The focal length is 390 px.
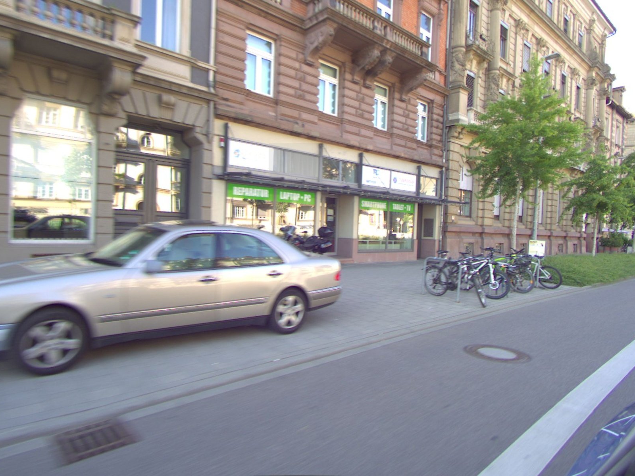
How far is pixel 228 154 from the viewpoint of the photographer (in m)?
11.2

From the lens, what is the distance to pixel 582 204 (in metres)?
21.5

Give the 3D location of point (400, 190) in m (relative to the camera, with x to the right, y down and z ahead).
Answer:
(3.46, -1.90, 16.67)

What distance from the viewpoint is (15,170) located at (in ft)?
27.2

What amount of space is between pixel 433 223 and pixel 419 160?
3118mm

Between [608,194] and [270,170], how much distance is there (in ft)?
58.0

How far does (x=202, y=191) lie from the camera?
10823mm

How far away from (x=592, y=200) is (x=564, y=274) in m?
13.0

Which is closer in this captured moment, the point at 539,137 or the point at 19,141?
the point at 19,141

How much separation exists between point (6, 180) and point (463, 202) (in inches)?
762

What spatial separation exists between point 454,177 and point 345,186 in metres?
8.78

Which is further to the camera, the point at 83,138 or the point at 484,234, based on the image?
the point at 484,234

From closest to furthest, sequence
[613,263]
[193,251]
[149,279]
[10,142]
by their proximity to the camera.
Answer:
[149,279]
[193,251]
[10,142]
[613,263]

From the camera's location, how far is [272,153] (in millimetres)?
12301

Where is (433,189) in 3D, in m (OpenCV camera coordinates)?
(5.48, -2.19, 18.91)

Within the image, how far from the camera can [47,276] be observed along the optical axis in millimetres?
3649

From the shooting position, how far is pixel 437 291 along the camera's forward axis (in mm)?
8906

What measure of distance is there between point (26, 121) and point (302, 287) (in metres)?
7.45

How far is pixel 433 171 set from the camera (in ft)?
60.4

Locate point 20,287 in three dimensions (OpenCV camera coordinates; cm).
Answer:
(-271, 44, 347)

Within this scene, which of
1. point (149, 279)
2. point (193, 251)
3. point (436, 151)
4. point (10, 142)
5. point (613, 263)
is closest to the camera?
point (149, 279)

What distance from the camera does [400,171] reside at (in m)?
16.6
